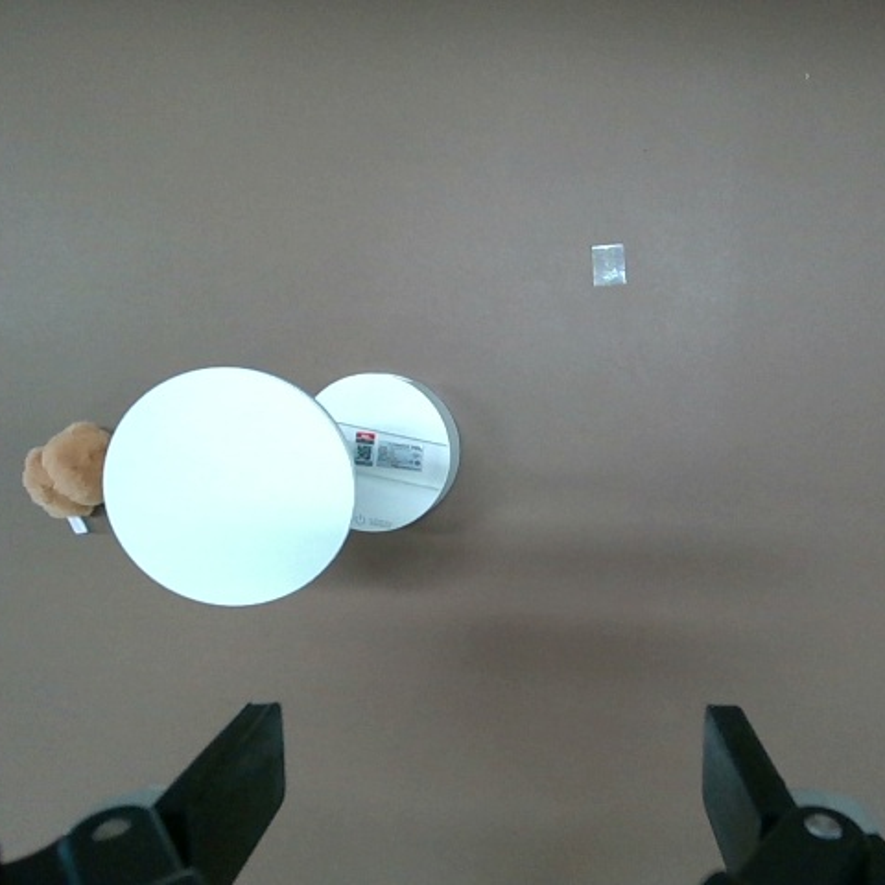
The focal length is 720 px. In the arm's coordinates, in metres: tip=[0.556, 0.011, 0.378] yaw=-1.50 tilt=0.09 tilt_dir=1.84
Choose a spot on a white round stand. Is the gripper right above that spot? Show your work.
White round stand: at (397, 428)
Going straight down, the gripper lands at: (569, 478)
Offset right in the picture ≈ -0.124 m
Offset up in the picture ≈ 0.042 m
Picture right, in the arm's axes = (cos(yaw), sin(yaw)) = (cos(-1.50), sin(-1.50)) = (0.071, -0.997)
Picture up, in the arm's axes = (-sin(yaw), cos(yaw)) = (0.997, 0.071)
Move = offset right × picture right + offset up × picture up = -0.124 × (0.071, -0.997) + 0.042 × (0.997, 0.071) = (0.033, 0.127) m
Goal = tip + move = (0.556, 0.011) + (0.033, 0.127) = (0.589, 0.138) m
Length of the move = √(0.033² + 0.127²) = 0.131 m
Lined up (within 0.02 m)? 0.131 ≥ 0.02, so no
